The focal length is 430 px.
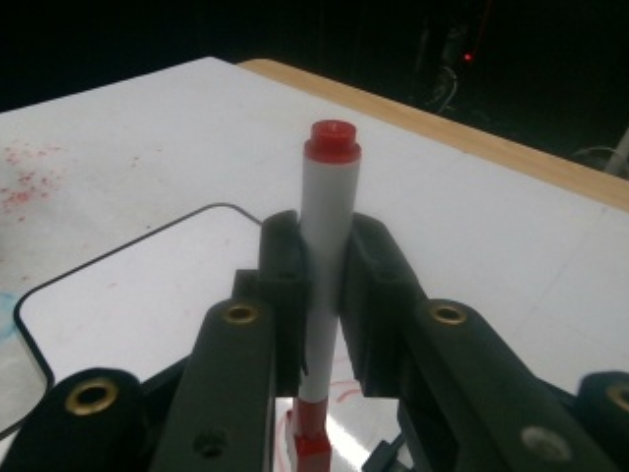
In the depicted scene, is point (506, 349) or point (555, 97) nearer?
point (506, 349)

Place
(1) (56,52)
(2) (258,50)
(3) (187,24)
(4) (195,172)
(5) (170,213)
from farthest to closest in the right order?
(2) (258,50), (3) (187,24), (1) (56,52), (4) (195,172), (5) (170,213)

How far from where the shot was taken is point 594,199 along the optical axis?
39.7cm

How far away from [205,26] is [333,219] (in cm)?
122.5

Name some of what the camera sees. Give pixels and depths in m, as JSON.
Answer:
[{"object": "marker", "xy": [325, 256], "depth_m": 0.092}]

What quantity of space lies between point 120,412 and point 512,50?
1.928 metres

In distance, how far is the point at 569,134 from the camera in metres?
1.600

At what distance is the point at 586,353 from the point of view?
0.240 m

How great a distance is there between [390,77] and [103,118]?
1341mm

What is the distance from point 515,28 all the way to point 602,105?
0.420 meters

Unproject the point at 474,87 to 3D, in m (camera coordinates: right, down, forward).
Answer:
(0.666, -0.621, 1.833)

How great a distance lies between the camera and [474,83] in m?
1.827

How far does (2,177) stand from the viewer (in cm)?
33.9

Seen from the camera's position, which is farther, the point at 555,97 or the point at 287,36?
the point at 555,97

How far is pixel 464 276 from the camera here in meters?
0.282

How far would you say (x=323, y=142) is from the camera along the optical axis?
81 millimetres

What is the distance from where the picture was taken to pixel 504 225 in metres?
0.327

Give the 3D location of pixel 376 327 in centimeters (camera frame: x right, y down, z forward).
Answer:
(1.1, 1.6, 7.7)
